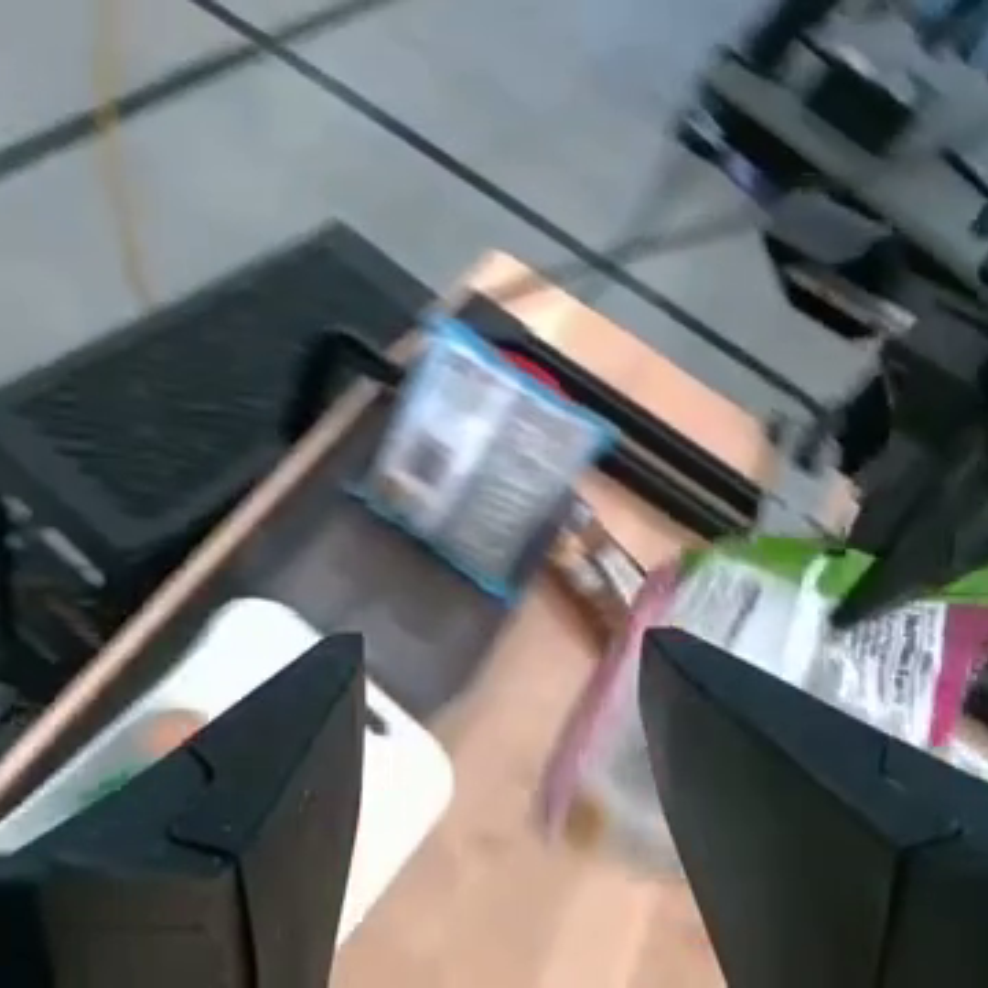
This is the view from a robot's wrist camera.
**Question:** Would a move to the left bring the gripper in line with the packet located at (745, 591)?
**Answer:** no

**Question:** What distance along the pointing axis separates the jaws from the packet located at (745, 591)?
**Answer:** approximately 0.134 metres

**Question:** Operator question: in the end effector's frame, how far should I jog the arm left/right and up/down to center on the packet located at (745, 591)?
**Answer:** 0.084 metres right, 0.055 metres down

